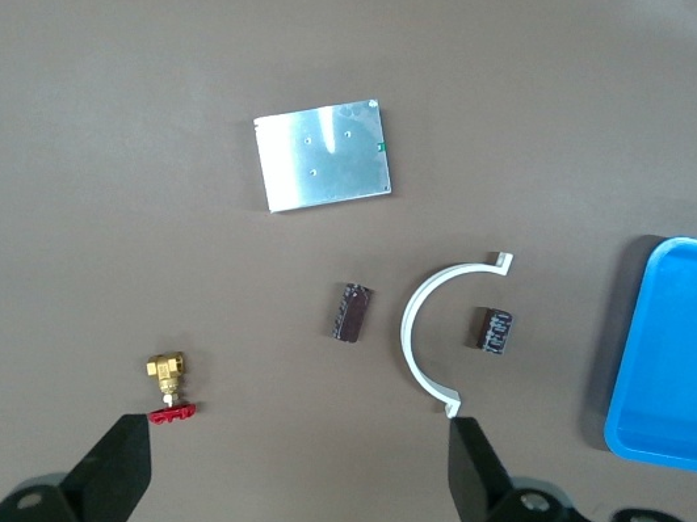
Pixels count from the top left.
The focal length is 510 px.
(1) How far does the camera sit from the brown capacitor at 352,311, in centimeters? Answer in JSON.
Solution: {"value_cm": 56.8}
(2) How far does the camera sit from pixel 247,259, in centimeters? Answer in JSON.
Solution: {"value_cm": 57.7}
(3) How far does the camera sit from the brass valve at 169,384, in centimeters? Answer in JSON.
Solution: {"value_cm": 56.8}
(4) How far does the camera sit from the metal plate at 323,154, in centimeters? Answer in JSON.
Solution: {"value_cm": 52.9}
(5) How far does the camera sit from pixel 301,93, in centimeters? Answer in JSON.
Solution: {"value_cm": 55.7}
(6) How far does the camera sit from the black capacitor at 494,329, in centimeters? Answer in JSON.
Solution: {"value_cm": 57.4}
